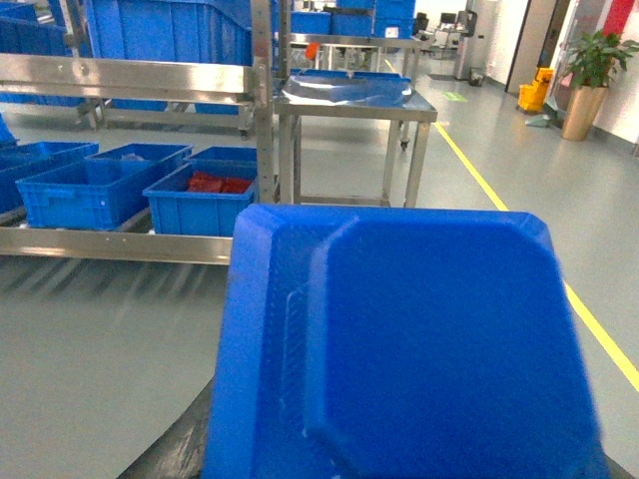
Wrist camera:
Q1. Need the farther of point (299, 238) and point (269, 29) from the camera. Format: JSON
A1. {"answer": "point (269, 29)"}

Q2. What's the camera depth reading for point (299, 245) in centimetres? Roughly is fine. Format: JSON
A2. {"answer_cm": 7}

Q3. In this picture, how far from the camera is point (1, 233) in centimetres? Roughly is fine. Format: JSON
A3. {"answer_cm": 137}

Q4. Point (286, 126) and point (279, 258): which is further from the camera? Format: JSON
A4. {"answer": "point (286, 126)"}

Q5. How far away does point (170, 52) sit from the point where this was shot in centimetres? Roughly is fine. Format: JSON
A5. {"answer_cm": 108}

